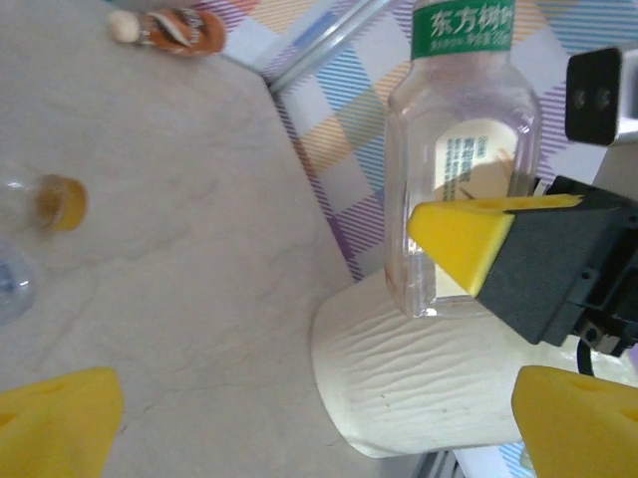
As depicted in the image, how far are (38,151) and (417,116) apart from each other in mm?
312

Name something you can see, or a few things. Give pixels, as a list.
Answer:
- clear bottle (464, 139)

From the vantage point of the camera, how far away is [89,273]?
306mm

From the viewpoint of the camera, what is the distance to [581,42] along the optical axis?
549 mm

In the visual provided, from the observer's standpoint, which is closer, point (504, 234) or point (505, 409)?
point (504, 234)

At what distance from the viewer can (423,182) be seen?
16.6 cm

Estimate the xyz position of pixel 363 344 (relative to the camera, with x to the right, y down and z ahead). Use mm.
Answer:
(56, 115, 435)

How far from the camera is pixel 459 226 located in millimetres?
153

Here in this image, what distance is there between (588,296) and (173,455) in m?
0.29

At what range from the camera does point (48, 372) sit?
0.25 m

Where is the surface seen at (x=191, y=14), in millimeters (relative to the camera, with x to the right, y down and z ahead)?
(-159, -295, 507)

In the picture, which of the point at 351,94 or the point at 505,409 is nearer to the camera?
the point at 505,409

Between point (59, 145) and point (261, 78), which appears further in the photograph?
point (261, 78)

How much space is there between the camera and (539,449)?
8.4cm

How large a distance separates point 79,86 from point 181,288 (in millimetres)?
225

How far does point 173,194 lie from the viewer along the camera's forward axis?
41.9 cm

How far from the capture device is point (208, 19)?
0.53 meters

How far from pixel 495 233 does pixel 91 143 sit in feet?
1.19
